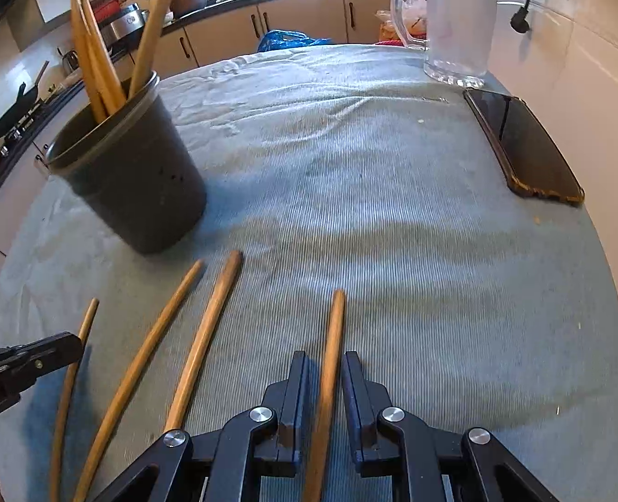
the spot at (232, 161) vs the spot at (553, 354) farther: The spot at (232, 161).
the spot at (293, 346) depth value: 129 mm.
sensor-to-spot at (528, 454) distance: 77 mm.
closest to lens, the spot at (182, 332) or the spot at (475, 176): The spot at (182, 332).
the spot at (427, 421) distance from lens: 100 mm.
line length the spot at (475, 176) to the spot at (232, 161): 184 mm.
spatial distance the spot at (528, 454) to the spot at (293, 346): 135 mm.
